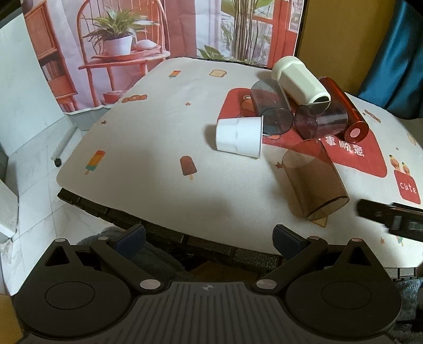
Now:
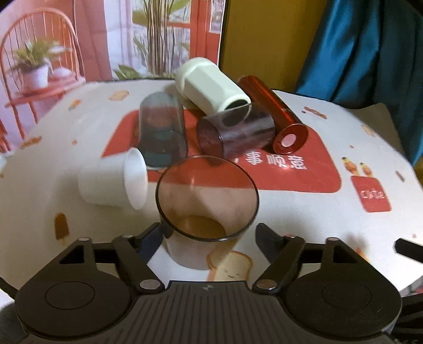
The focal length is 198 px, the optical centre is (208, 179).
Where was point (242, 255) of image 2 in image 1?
hidden
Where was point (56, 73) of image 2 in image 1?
[141, 44]
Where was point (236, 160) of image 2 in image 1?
[318, 140]
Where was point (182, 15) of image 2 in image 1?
[266, 11]
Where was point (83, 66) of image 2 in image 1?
[169, 41]
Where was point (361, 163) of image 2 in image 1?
[402, 163]
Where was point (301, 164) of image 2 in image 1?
[361, 152]
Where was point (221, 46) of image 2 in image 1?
[297, 44]
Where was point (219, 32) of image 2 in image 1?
[296, 32]
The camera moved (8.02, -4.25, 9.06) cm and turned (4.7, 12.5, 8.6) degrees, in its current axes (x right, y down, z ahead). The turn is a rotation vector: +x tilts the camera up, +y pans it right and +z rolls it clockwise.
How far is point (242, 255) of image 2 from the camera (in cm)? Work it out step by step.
Same point in image 1: hidden, so can't triangulate
Depth by eye ≈ 18.4 cm
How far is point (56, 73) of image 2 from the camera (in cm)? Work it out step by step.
Same point in image 1: (141, 44)
Lens distortion: too large to triangulate
Depth by eye ≈ 46.1 cm
